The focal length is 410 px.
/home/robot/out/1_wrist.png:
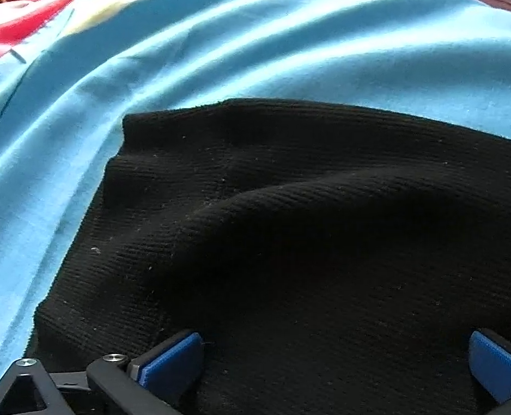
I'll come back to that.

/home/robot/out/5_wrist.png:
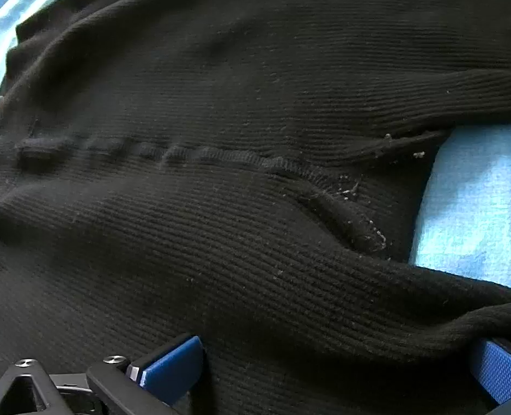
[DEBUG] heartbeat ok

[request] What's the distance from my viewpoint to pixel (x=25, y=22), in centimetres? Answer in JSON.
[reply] {"result_cm": 27.1}
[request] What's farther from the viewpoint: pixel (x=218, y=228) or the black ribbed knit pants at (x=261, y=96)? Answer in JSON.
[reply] {"result": "black ribbed knit pants at (x=261, y=96)"}
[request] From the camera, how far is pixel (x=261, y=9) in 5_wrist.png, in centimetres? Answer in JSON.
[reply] {"result_cm": 20.1}
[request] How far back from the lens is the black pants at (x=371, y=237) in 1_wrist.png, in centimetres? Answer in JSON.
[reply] {"result_cm": 14.8}
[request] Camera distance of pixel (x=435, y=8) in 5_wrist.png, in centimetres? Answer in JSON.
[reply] {"result_cm": 17.6}
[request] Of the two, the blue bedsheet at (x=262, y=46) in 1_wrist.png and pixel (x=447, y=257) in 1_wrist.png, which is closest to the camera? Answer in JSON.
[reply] {"result": "pixel (x=447, y=257) in 1_wrist.png"}
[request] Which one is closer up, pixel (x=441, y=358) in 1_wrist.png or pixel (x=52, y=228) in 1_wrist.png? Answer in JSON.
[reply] {"result": "pixel (x=441, y=358) in 1_wrist.png"}
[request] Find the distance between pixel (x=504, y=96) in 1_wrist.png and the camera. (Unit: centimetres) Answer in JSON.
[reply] {"result_cm": 17.7}
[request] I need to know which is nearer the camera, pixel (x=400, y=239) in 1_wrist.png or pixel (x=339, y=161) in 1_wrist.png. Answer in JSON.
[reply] {"result": "pixel (x=400, y=239) in 1_wrist.png"}
